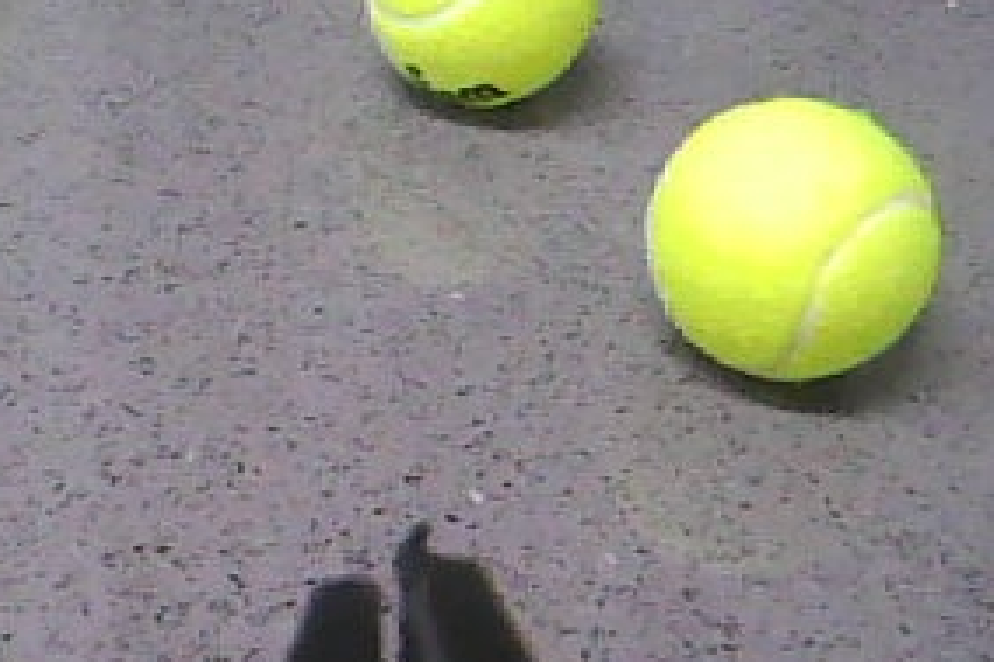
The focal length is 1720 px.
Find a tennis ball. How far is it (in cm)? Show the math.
Location: (789, 215)
Opposite edges: (649, 239), (939, 239)
Size in the image = 939 - 649 = 290 px
Actual size ~ 6.5 cm
Depth = focal length * actual size / size in the image = 1720 * 6.5 / 290 = 38.6 cm
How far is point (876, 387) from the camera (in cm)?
41.8
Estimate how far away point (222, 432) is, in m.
0.383
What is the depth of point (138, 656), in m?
0.328
